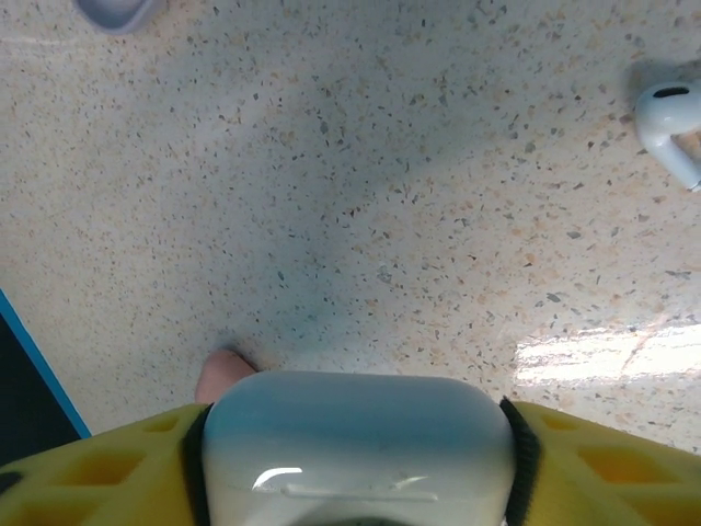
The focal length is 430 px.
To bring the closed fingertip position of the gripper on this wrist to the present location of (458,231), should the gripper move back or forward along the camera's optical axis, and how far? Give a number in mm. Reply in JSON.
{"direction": "forward", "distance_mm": 82}

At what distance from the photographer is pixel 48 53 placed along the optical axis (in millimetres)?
262

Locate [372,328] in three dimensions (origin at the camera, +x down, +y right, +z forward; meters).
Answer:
(0.031, 0.011, 0.217)

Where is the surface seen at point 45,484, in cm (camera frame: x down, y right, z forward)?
(3.1, -4.4, 6.1)

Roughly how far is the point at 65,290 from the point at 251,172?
26.9cm

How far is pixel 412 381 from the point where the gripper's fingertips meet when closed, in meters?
0.018

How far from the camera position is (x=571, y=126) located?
0.464ft

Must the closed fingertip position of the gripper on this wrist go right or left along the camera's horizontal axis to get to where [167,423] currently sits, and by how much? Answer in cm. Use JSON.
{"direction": "left", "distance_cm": 3.6}

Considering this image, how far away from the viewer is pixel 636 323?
15.4 centimetres

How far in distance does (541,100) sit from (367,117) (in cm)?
6.6

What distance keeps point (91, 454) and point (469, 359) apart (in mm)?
159

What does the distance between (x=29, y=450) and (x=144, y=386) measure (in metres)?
0.264

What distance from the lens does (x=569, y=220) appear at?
153 mm

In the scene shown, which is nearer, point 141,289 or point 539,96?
point 539,96

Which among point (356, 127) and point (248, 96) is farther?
point (248, 96)

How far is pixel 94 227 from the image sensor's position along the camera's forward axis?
31.3cm

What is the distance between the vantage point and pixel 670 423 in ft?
0.531

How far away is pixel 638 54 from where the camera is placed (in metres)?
0.126

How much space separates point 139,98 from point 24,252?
25.2 cm

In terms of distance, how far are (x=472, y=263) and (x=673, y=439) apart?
10.2 cm

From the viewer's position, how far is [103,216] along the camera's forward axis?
301 millimetres

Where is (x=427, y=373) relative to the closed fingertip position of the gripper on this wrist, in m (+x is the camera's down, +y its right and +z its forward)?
(0.017, 0.036, 0.118)

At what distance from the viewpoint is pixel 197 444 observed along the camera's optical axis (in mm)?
81

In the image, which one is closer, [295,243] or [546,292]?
[546,292]

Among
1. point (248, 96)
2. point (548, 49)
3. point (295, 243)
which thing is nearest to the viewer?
point (548, 49)

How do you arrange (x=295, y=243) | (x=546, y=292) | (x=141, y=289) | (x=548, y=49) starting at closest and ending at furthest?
(x=548, y=49) < (x=546, y=292) < (x=295, y=243) < (x=141, y=289)

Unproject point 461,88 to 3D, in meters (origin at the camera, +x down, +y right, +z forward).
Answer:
(-0.065, 0.039, 0.154)
